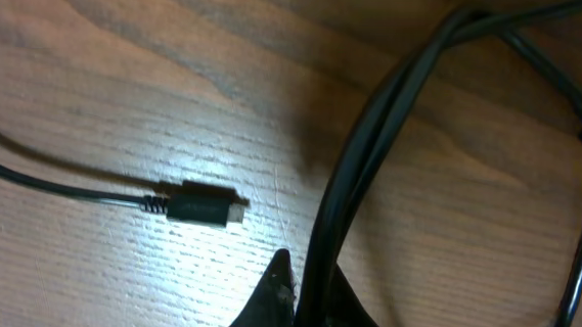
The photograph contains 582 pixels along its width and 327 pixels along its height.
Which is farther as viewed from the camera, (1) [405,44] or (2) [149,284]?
(2) [149,284]

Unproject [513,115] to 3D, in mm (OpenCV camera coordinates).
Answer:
(77, -16, 113)

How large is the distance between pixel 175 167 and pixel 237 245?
1.53 inches

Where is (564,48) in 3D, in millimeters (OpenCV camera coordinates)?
(89, -37, 106)

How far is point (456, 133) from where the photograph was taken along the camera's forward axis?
0.379 ft

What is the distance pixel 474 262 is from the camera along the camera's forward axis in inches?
5.09

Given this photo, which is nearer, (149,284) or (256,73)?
(256,73)

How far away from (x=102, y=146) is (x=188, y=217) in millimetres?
41

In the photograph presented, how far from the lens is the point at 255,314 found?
63 mm

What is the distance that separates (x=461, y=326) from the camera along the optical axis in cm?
13.8

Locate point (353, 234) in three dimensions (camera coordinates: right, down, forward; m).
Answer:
(0.024, 0.027, 0.128)

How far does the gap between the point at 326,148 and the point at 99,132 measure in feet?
0.27

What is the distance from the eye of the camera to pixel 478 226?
125 mm

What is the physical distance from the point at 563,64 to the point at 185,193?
0.452 feet

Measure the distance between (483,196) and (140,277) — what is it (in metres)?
0.14

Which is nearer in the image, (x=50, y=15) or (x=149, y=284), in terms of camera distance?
(x=50, y=15)

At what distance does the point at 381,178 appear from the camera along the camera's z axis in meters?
0.12

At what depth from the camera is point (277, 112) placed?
0.382 feet

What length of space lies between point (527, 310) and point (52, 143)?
0.20 metres

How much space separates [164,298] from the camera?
0.14 meters

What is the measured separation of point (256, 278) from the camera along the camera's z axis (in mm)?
135
